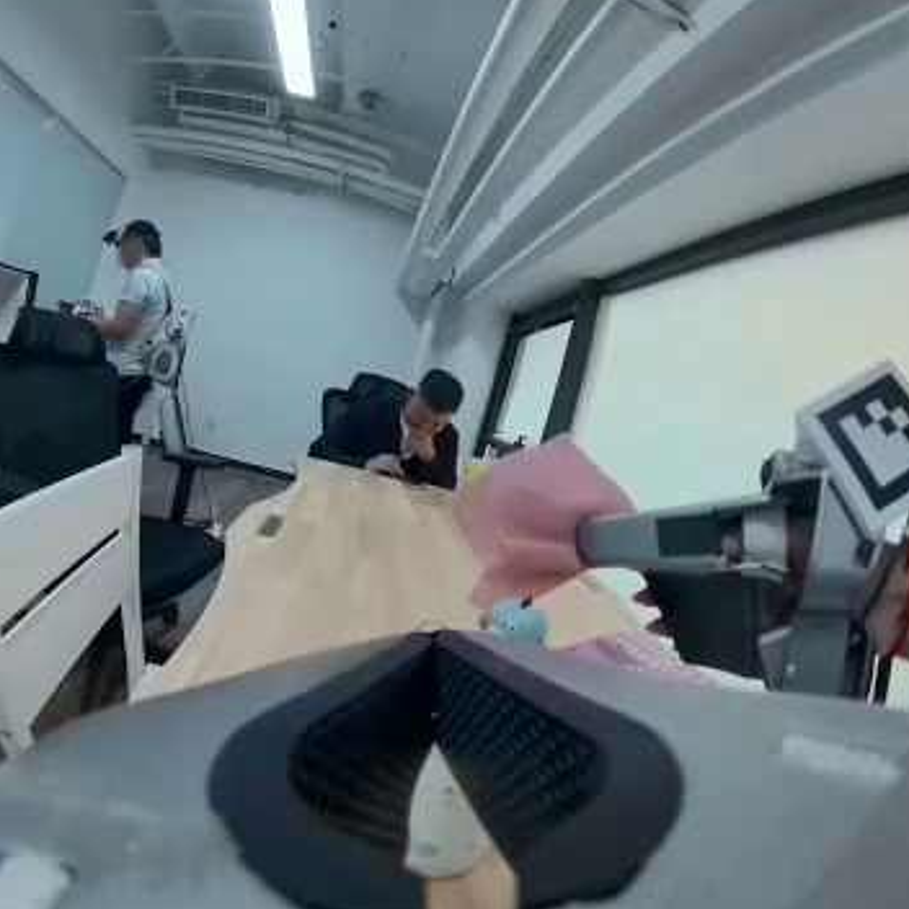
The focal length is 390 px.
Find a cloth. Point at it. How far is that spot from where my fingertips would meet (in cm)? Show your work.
Where the fingertips would meet: pixel (445, 609), depth ≈ 11.0 cm
Cloth: pixel (522, 512), depth ≈ 23.5 cm
Forward = object depth - fingertip depth = 23.5 - 11.0 = 12.5 cm
Right of the fingertips ≈ 5.7 cm
Down from the fingertips ≈ -0.2 cm
Straight-line distance = √(forward² + right² + down²) = √(12.5² + 5.7² + (-0.2)²) = 13.7 cm
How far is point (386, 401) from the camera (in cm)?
154.5
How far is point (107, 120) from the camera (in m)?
2.17
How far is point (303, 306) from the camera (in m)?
3.40
